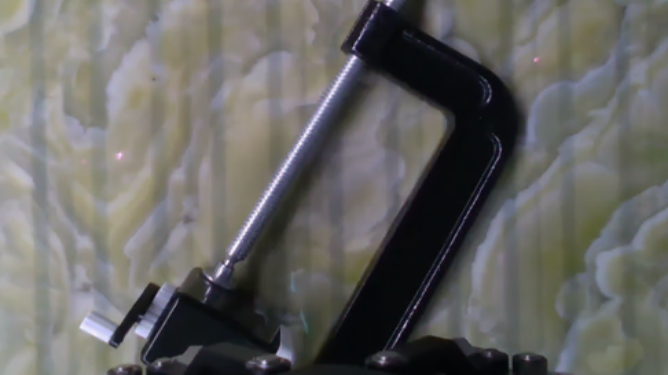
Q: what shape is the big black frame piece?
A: It's an angular C shape with a rounded corner.
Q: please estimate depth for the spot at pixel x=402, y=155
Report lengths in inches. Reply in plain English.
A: The spot at pixel x=402, y=155 sits about 16.5 in away.
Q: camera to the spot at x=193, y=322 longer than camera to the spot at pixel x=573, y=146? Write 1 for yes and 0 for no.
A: 0
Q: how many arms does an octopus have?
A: An octopus has eight arms.
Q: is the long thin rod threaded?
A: Yes, it's threaded.
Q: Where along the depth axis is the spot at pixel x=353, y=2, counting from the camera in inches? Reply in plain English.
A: Roughly 16.4 in.
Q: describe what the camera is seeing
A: A black clamp-like device with a silver screw rod sits in front of a yellow-green and grey marbled surface, with dark hardware and bolts along the bottom edge.
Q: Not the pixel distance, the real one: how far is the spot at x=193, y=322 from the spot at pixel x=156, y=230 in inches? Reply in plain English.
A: That's roughly 4.0 in.
